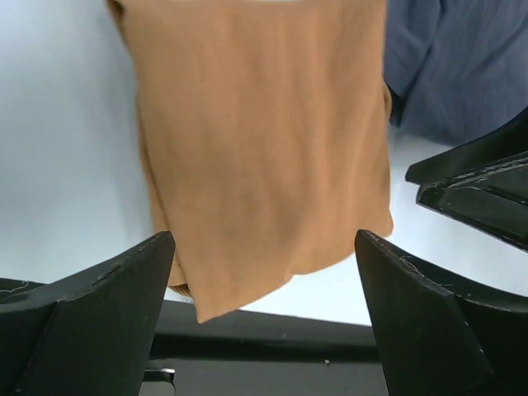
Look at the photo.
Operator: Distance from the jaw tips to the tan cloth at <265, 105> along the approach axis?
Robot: 79mm.
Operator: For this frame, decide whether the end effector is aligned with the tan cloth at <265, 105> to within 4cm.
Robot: Yes.
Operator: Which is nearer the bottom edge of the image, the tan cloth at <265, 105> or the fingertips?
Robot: The fingertips.
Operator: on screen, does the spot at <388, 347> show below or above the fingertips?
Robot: Below.
